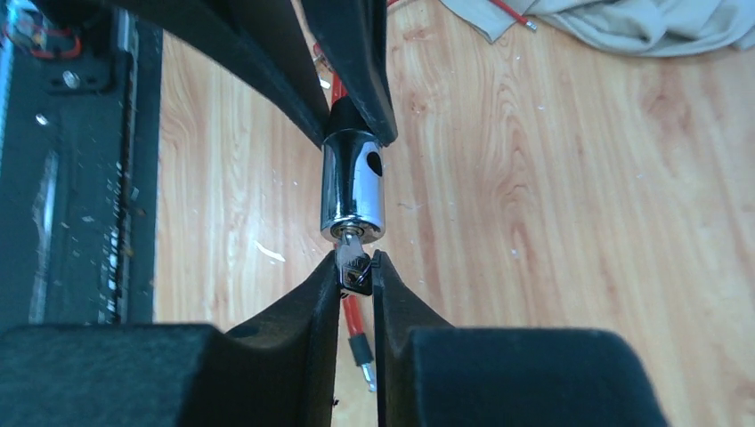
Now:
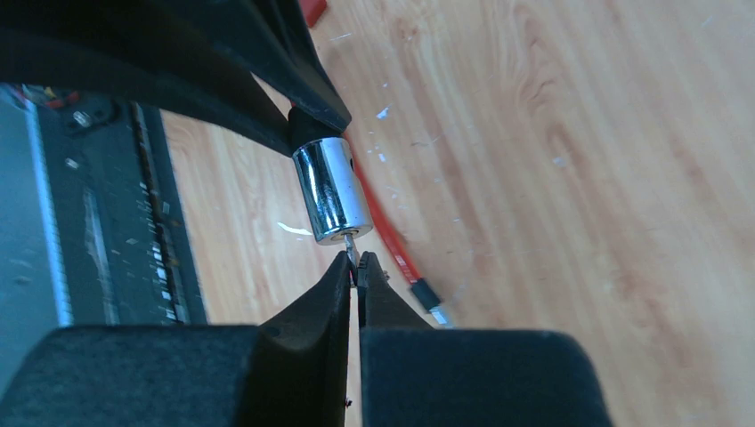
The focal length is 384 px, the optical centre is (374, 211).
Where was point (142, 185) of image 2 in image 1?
[118, 165]
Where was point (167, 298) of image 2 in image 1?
[112, 288]
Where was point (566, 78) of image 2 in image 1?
[535, 187]
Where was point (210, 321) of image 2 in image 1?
[156, 321]
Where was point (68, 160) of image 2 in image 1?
[39, 116]
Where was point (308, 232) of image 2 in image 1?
[282, 257]
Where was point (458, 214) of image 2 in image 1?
[423, 276]
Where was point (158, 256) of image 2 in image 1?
[115, 242]
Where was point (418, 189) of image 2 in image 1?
[394, 244]
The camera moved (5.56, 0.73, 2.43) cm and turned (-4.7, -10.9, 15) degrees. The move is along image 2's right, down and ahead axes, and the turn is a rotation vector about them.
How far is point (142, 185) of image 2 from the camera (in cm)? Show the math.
In image 1: (118, 165)
Lens distortion: small
Corrected for the turn = (118, 165) rotated by (4.7, 10.9, -15) degrees = (204, 192)
Disparity in x = 204 - 142 = 62 px
Pixels from centre = 204 - 374 = -170 px
Depth = (focal length · move right - pixels from centre · move ahead) / disparity = (384 · 5.56 - (-170) · 2.43) / 62 = (2135.04 - (-413.1)) / 62 = 2548.14 / 62 = 41.1 cm
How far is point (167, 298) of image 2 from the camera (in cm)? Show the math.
In image 1: (112, 288)
Lens distortion: small
Corrected for the turn = (112, 288) rotated by (4.7, 10.9, -15) degrees = (231, 299)
Disparity in x = 231 - 167 = 64 px
Pixels from centre = 231 - 374 = -143 px
Depth = (focal length · move right - pixels from centre · move ahead) / disparity = (384 · 5.56 - (-143) · 2.43) / 64 = (2135.04 - (-347.49)) / 64 = 2482.53 / 64 = 38.8 cm
